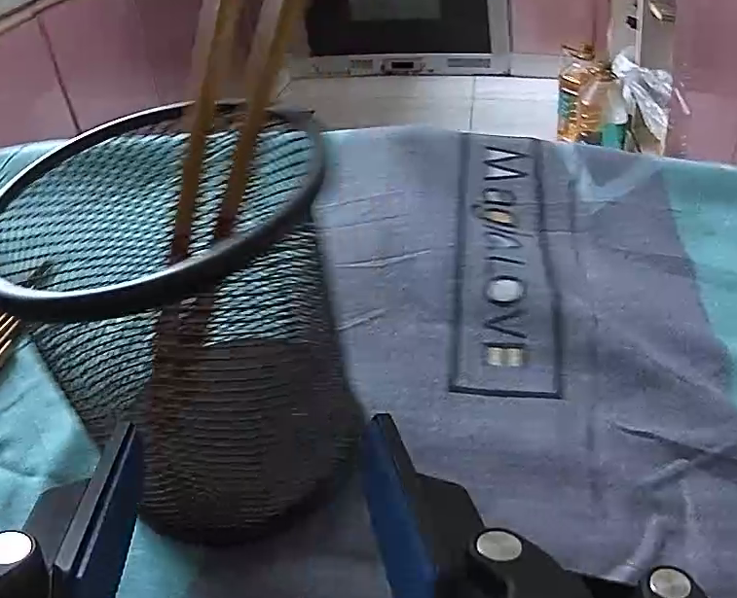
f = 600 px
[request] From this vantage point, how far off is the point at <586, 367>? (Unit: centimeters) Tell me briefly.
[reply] Measured from the camera, the point at <586, 367> is 19.2 centimeters away.
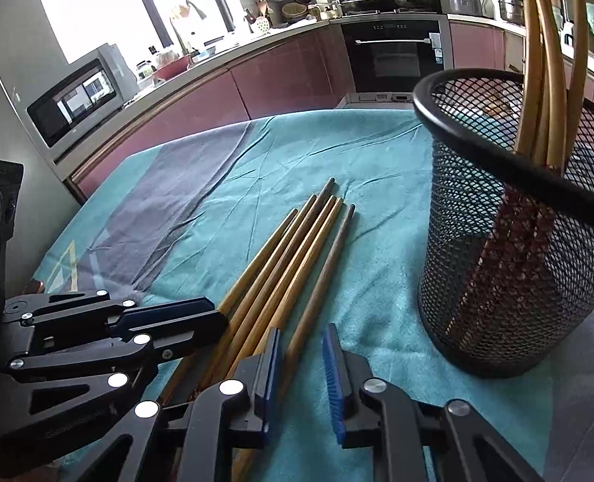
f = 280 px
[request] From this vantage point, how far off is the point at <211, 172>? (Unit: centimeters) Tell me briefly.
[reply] Measured from the camera, the point at <211, 172> is 26.4 centimeters away.
